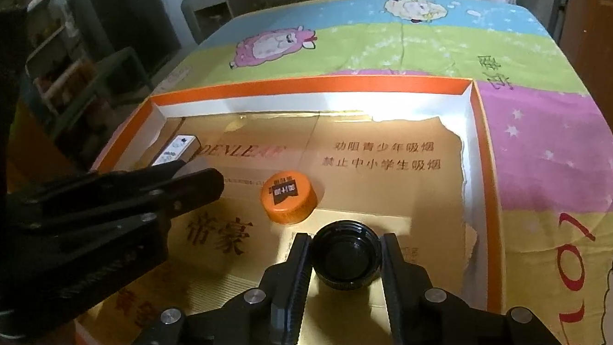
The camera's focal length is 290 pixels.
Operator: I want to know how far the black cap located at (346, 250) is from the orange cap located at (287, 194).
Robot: It comes to 0.049 m.
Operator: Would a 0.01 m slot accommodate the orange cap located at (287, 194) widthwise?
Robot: No.
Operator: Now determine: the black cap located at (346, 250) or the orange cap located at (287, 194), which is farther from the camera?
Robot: Probably the orange cap.
